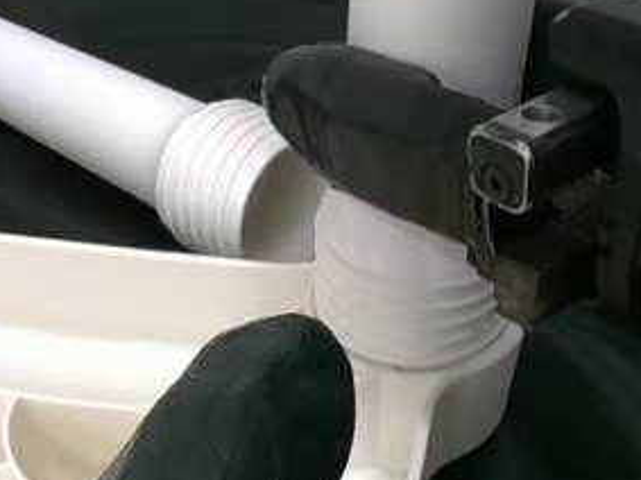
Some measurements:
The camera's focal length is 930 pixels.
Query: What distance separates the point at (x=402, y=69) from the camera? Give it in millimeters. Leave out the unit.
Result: 152
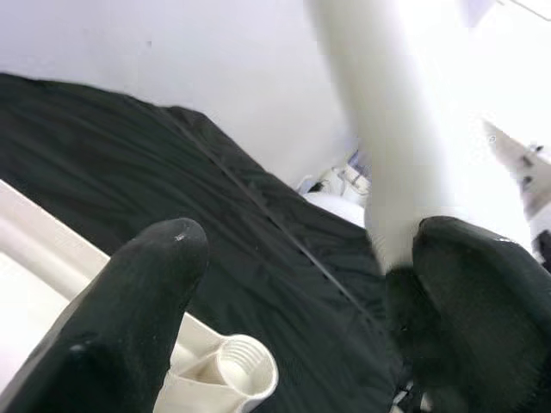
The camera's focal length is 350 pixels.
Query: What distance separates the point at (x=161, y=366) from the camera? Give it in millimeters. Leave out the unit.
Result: 73
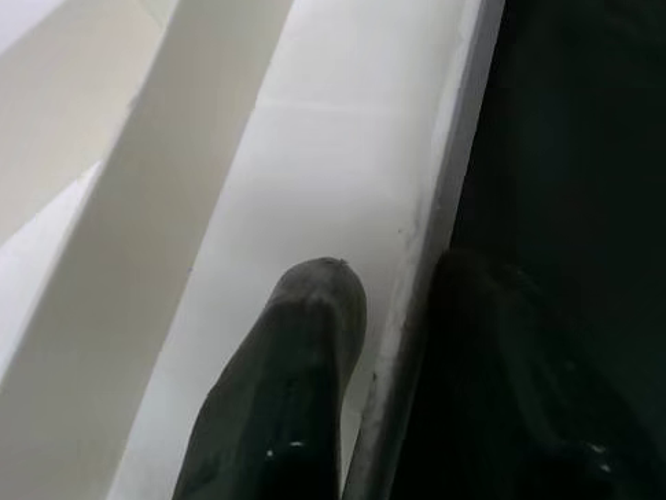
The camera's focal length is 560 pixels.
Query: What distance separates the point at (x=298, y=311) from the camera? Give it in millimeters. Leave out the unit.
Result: 73
